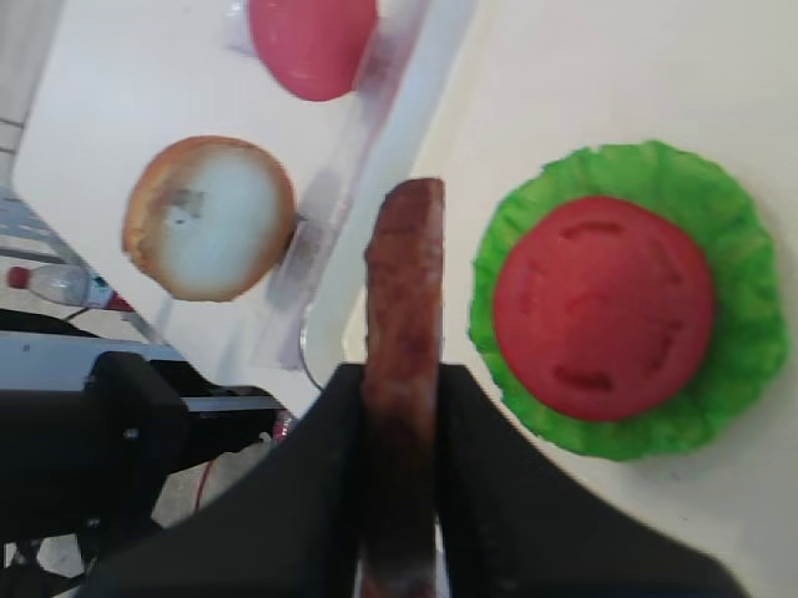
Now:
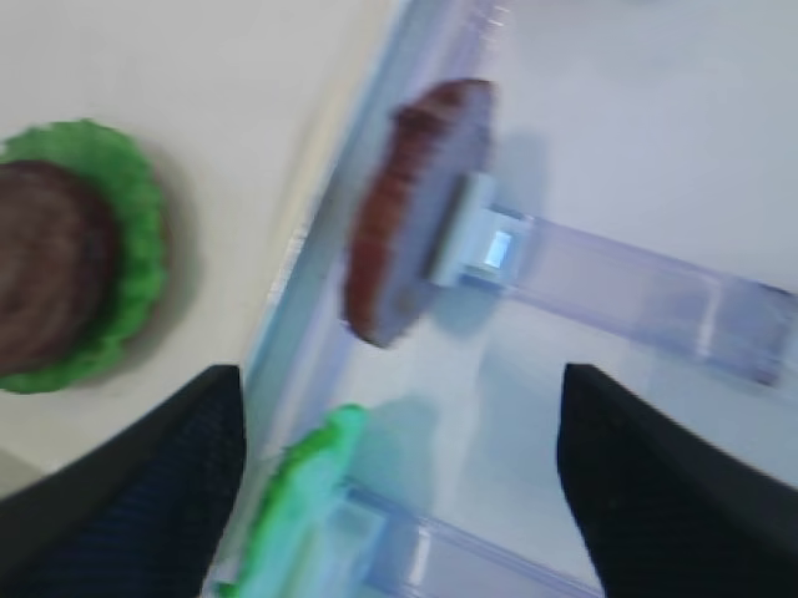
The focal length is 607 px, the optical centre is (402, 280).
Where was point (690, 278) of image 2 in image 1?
out of view
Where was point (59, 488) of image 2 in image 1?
on the gripper
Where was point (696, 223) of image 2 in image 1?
out of view
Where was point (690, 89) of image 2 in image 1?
out of view
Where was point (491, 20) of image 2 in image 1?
out of view
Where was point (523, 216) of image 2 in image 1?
out of view
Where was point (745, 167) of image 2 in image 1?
out of view
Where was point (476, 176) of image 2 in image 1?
out of view
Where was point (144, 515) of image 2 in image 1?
on the gripper
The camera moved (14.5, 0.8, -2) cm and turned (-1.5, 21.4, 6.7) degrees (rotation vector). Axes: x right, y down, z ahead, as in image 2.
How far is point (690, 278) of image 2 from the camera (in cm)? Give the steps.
In image 1: out of view, so can't triangulate
Depth by eye ≈ 22.5 cm
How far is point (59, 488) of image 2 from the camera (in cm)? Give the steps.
In image 1: it moves with the camera, so can't triangulate
Depth by eye ≈ 7.5 cm
